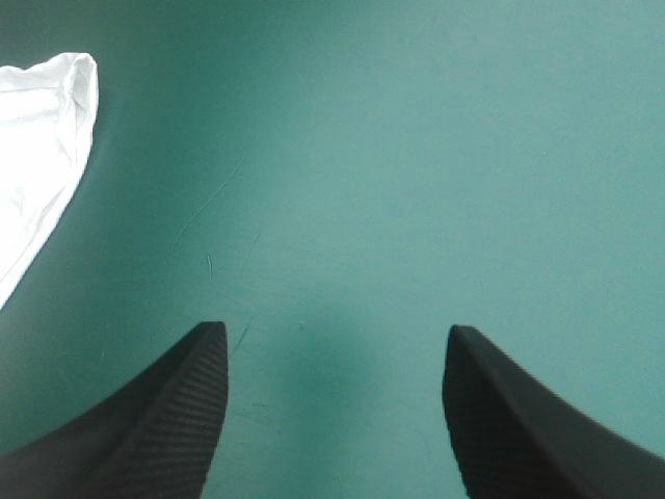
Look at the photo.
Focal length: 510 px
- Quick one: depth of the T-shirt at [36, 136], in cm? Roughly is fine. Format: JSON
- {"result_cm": 35}
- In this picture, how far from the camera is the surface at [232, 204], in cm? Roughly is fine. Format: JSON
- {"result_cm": 35}
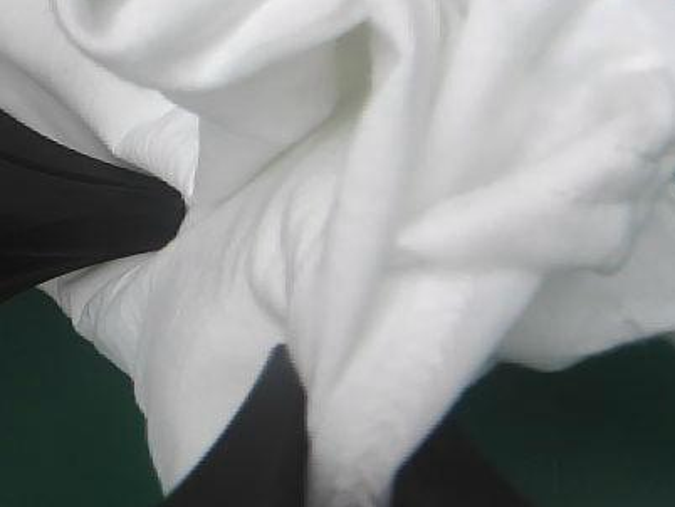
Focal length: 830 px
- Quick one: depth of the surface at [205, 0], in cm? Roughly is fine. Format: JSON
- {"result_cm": 12}
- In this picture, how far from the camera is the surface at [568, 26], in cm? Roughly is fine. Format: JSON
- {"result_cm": 10}
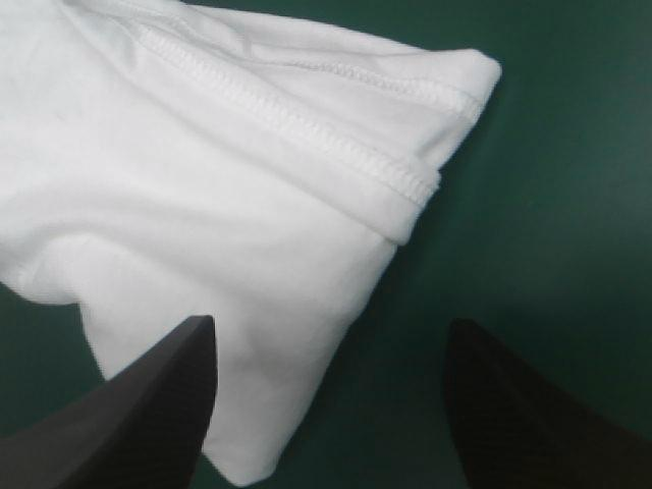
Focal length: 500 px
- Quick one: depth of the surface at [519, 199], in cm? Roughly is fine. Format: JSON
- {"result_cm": 13}
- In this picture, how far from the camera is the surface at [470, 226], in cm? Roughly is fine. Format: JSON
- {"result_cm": 14}
